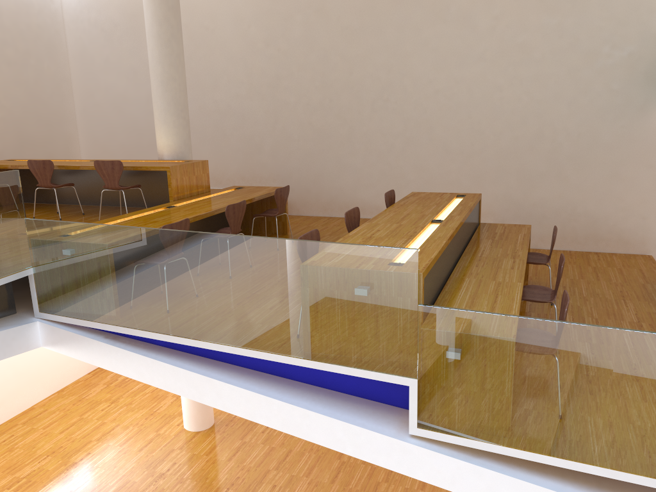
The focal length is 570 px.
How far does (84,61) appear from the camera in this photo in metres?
9.27

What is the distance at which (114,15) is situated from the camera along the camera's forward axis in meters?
8.87

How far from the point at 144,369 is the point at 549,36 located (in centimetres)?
590

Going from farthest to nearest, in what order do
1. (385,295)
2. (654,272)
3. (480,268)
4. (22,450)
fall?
(22,450) → (654,272) → (480,268) → (385,295)

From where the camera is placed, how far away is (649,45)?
6.48m

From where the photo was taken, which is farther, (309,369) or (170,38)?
(170,38)

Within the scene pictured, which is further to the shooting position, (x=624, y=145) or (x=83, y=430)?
(x=83, y=430)

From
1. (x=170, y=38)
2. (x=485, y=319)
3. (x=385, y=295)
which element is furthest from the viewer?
(x=170, y=38)

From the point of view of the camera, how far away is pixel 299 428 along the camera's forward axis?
3661 millimetres

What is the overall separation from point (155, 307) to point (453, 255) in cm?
229

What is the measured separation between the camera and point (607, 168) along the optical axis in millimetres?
6923

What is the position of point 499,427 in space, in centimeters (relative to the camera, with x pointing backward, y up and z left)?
(-313, -100, -94)

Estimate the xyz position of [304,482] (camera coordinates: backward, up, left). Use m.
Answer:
(-6.79, -2.82, 0.28)

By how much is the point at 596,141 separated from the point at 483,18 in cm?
205

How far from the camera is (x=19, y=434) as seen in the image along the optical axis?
8.26m

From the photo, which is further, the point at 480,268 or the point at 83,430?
the point at 83,430

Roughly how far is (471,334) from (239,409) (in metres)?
1.70

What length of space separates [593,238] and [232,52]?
5591 millimetres

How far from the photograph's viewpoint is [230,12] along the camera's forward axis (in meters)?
8.18

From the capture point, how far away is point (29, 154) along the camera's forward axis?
8.76 meters

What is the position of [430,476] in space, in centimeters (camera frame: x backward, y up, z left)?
(-332, -135, -60)

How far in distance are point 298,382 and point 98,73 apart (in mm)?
7379

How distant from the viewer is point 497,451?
3166 mm
